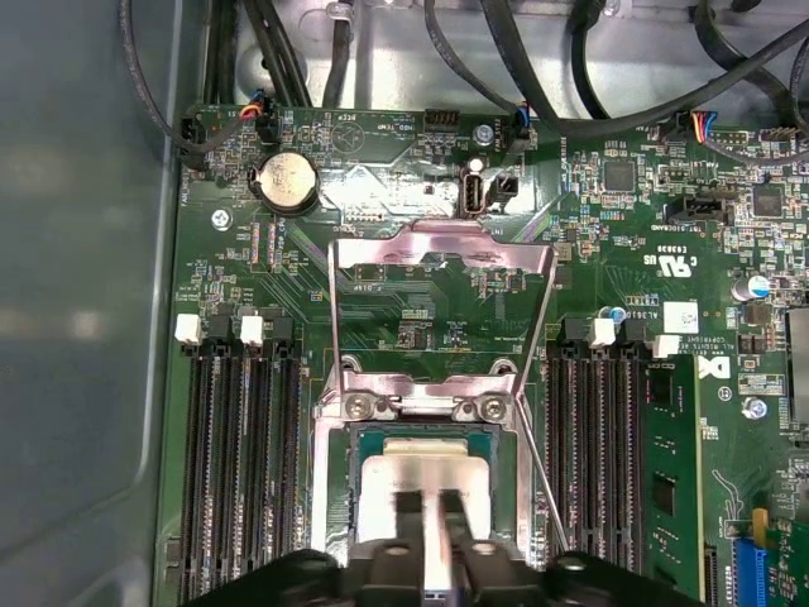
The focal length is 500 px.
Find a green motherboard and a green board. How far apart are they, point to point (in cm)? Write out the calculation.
Green motherboard: pixel (664, 445), depth ≈ 16.2 cm
Green board: pixel (388, 171), depth ≈ 18.5 cm
Offset in the image plane ≈ 13.1 cm
Depth offset = 18.5 - 16.2 = 2.3 cm
Total distance = sqrt(offset in the image plane^2 + depth offset^2) = sqrt(13.1^2 + 2.3^2) = 13.3 cm
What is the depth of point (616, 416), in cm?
17.5
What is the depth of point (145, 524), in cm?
16.5
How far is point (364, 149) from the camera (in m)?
0.186
